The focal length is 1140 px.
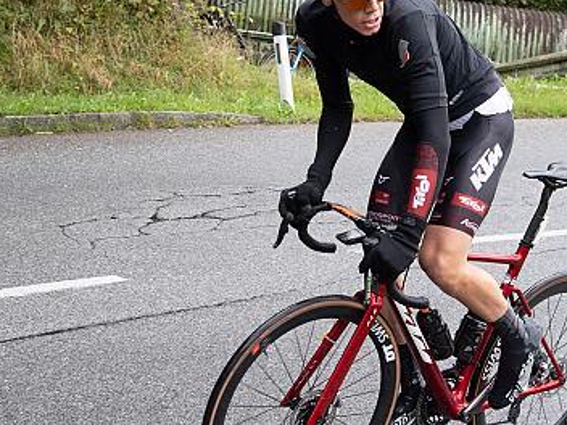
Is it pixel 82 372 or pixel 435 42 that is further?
pixel 82 372

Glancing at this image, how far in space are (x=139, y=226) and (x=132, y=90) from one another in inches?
221

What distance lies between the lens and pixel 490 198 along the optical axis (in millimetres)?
4109

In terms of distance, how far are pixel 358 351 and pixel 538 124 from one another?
28.9ft

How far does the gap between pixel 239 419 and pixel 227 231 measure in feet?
12.3

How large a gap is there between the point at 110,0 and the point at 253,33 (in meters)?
2.85

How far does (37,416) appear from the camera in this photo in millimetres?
4669

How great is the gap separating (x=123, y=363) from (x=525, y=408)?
1826mm

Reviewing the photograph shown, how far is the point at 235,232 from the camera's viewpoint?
7.44m

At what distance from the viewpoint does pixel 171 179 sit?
8.95m

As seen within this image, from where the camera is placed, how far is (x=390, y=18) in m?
3.77

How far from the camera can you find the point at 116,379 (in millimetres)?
5058

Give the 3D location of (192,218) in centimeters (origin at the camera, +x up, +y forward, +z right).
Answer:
(-4, 778, -62)

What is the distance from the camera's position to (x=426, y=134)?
12.2 feet

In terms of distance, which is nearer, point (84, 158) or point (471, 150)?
point (471, 150)

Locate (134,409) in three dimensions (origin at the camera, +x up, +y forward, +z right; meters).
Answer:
(-0.81, 4.77, -0.61)

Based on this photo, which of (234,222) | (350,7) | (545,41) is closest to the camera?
(350,7)

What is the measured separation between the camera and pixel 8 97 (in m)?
11.8

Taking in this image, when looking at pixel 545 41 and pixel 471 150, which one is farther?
pixel 545 41

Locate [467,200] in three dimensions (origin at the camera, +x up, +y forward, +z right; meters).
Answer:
(0.04, 4.00, 0.65)

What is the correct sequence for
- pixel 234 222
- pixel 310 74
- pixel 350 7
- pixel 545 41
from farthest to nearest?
1. pixel 545 41
2. pixel 310 74
3. pixel 234 222
4. pixel 350 7

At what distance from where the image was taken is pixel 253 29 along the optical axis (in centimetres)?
1765

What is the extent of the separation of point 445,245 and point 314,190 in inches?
19.9
